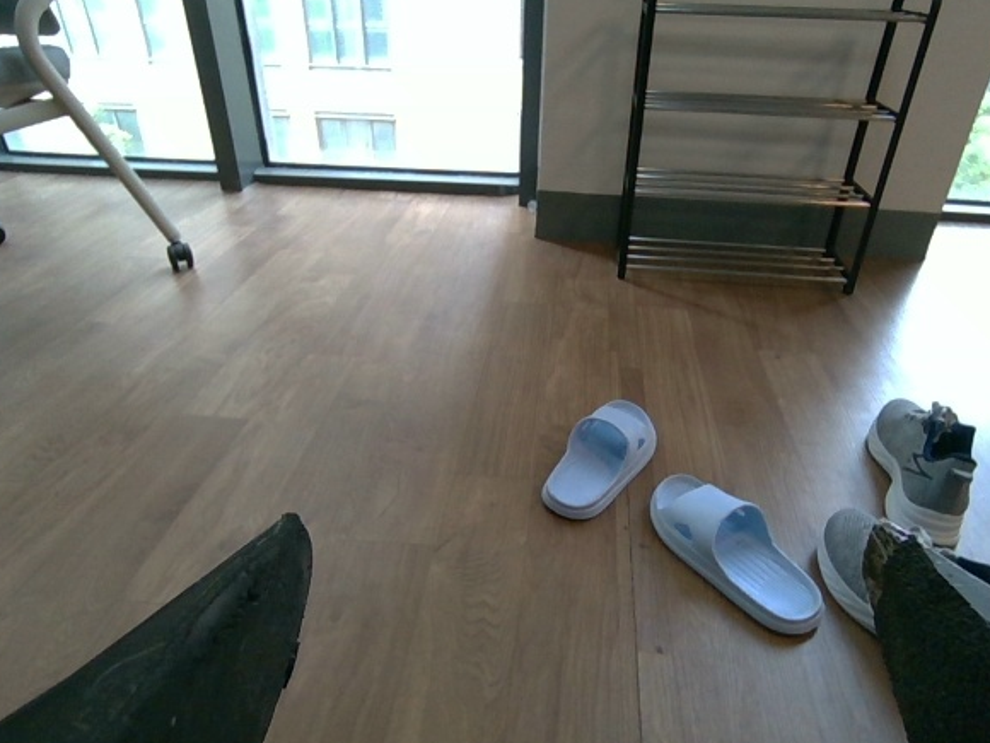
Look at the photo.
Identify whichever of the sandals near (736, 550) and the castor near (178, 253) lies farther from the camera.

Given the sandals near (736, 550) and the castor near (178, 253), the farther one from the lens is the castor.

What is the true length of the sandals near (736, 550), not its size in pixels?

The estimate for the length of the sandals near (736, 550) is 221 millimeters.

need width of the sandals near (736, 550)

For the sandals near (736, 550), the width is 91 millimeters.

